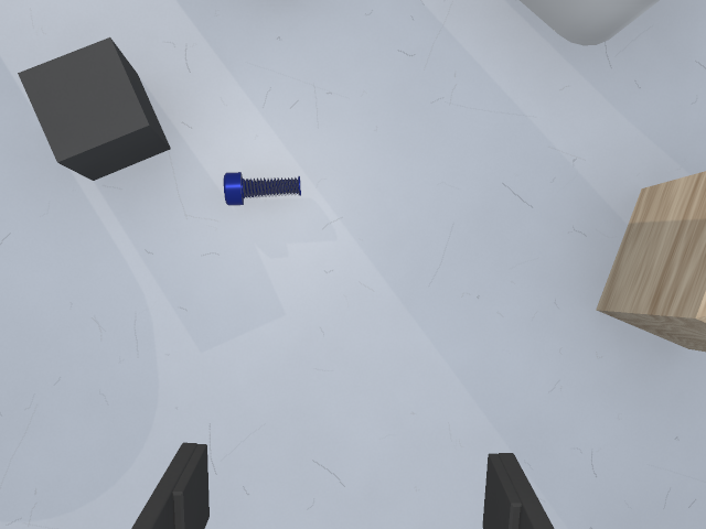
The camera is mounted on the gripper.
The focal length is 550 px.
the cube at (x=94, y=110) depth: 17.6 centimetres
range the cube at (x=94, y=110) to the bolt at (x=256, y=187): 6.0 centimetres
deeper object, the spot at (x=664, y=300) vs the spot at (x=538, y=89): the spot at (x=538, y=89)
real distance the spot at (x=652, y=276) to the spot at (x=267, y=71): 16.2 centimetres
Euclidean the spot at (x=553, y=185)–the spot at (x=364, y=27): 10.0 centimetres
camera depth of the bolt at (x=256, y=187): 20.3 centimetres
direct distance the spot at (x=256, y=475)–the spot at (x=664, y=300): 15.9 centimetres
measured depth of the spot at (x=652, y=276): 19.7 centimetres
